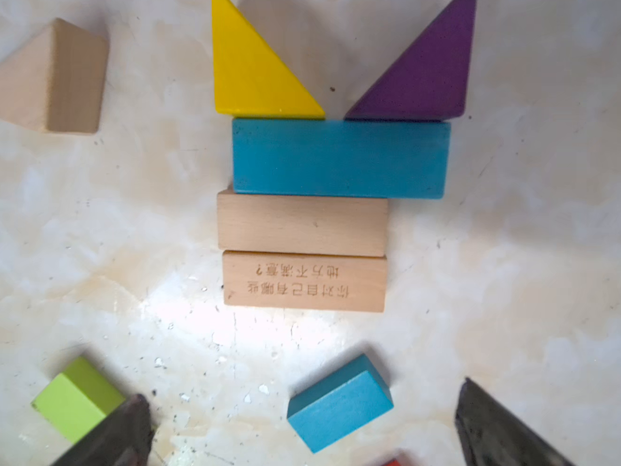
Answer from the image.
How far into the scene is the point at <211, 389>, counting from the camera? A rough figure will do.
Maybe 18 cm.
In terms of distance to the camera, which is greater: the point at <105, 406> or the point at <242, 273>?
I think the point at <105, 406>.
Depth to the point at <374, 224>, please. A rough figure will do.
Maybe 14 cm.
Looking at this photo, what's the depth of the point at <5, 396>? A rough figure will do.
It's 19 cm away.
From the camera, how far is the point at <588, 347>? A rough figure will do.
Roughly 16 cm from the viewpoint.
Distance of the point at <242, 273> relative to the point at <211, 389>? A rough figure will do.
roughly 8 cm
